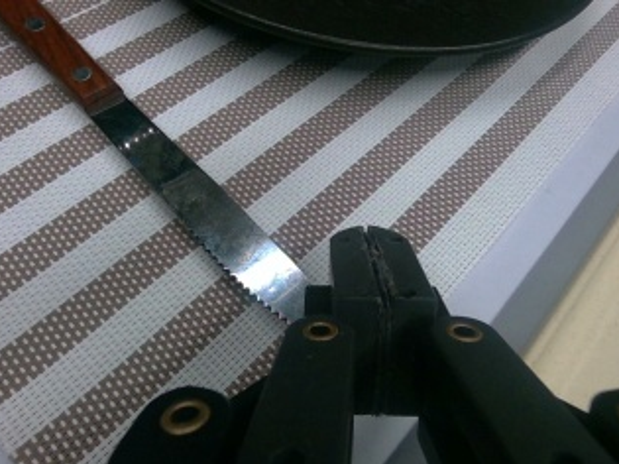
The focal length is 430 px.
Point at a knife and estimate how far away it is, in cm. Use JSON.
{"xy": [177, 185], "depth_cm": 12.3}
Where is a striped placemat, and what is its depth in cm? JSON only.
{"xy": [30, 244], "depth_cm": 11.5}
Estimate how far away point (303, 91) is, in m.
0.149
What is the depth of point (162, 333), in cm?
10.8
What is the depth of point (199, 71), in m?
0.148
